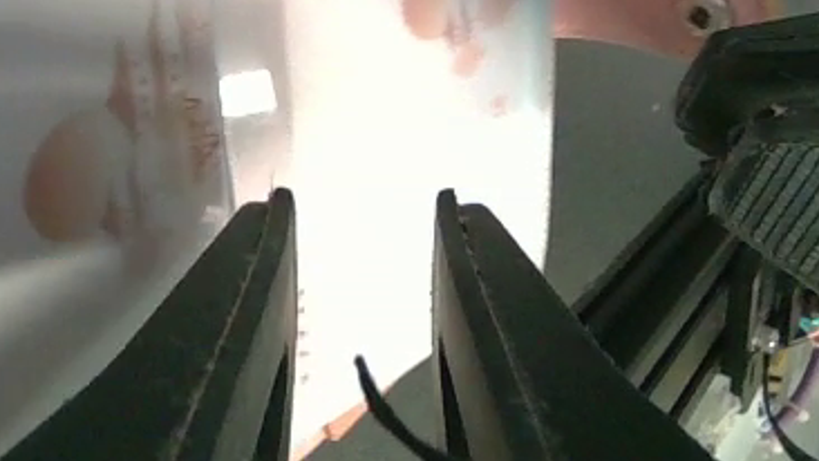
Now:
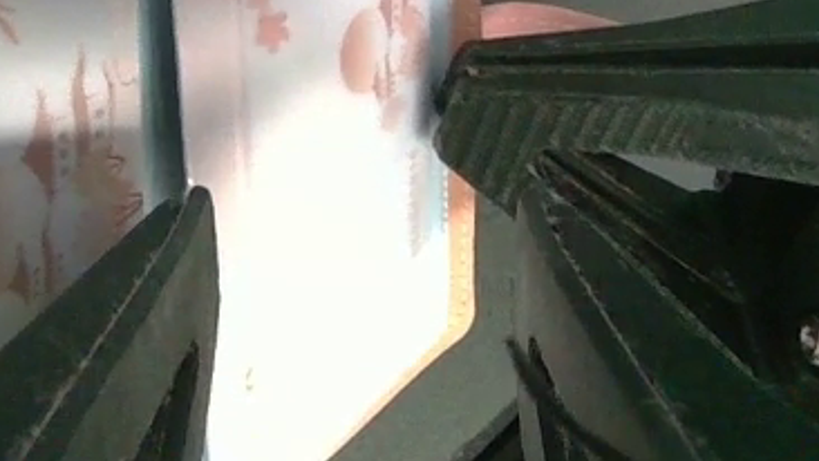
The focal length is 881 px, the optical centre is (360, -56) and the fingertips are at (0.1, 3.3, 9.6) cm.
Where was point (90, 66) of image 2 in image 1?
[164, 12]
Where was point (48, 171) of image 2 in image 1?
[130, 115]
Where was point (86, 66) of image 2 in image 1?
[160, 12]
